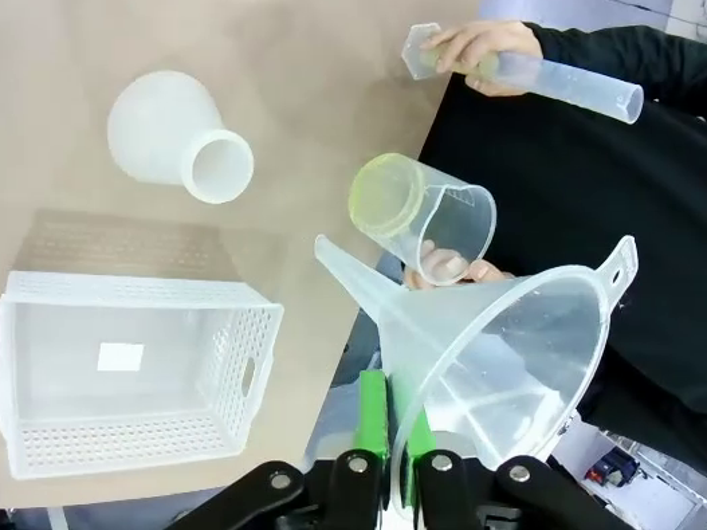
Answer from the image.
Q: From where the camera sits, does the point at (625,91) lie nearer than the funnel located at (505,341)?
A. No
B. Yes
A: A. No
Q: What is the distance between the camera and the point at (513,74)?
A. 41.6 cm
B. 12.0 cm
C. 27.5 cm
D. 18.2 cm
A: A. 41.6 cm
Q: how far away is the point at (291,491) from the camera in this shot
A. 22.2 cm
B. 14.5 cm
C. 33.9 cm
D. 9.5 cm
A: D. 9.5 cm
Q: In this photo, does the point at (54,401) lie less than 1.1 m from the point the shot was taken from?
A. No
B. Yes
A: B. Yes
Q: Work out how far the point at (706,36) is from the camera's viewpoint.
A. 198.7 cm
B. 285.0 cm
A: B. 285.0 cm
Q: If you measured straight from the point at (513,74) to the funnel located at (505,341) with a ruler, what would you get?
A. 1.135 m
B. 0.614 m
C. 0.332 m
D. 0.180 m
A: C. 0.332 m
